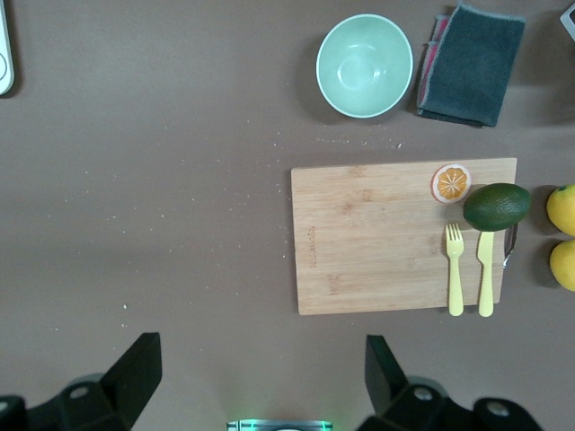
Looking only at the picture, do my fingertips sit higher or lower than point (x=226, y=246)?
The fingertips are lower in the picture.
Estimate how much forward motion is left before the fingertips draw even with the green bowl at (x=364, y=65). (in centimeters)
32.5 centimeters along the approach axis.
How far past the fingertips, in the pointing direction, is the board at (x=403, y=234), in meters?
Roughly 0.361 meters.
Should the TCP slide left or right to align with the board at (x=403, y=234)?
I'd say right.
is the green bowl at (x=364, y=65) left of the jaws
no
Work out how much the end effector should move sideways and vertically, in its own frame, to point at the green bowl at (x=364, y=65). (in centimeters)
You'd move 11.3 centimeters to the right and 22.6 centimeters up.
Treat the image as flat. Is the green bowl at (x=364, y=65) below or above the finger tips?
In the image, the green bowl at (x=364, y=65) is above the finger tips.
